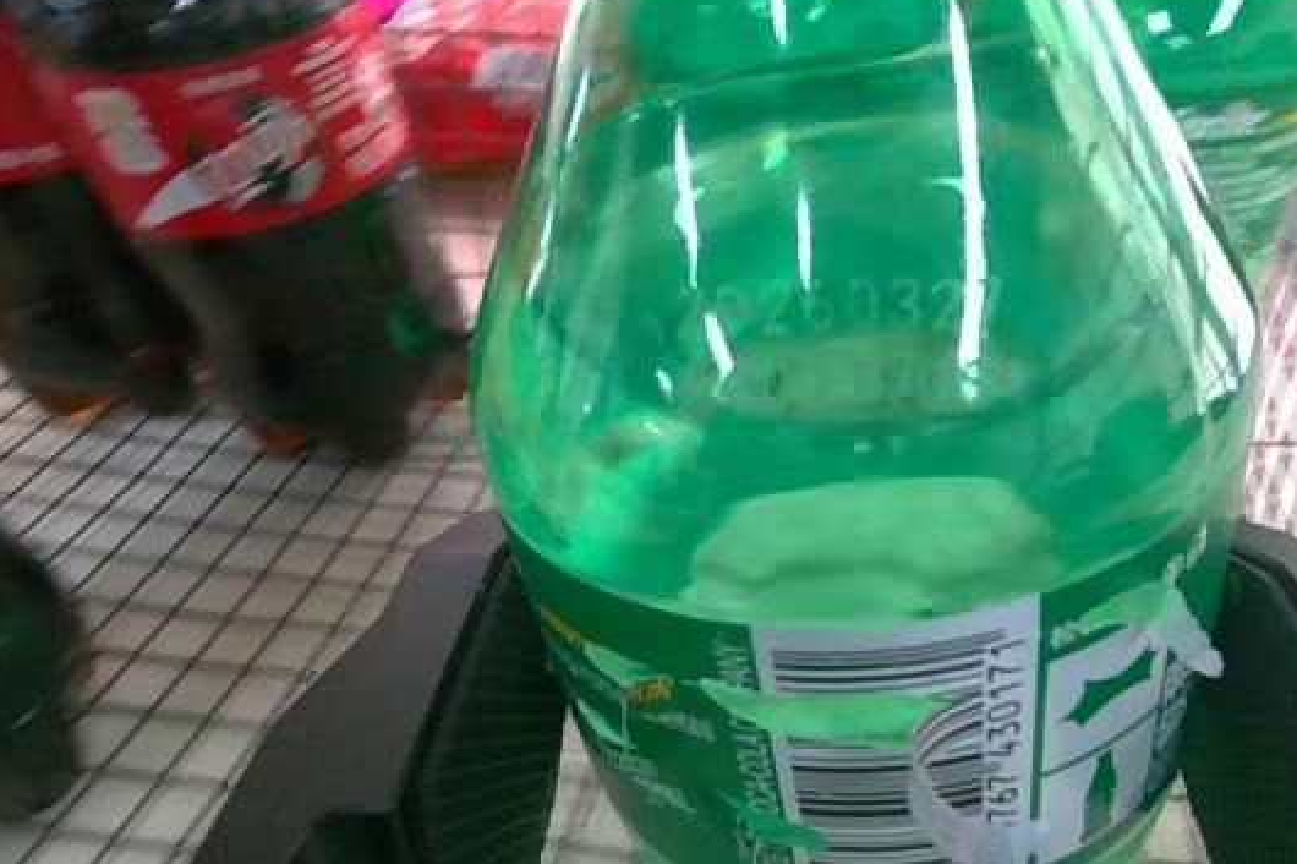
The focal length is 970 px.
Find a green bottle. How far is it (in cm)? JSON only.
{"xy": [860, 684], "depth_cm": 6.0}
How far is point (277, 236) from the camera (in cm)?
20.9
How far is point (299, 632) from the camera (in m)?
0.218
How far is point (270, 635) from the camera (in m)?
0.217
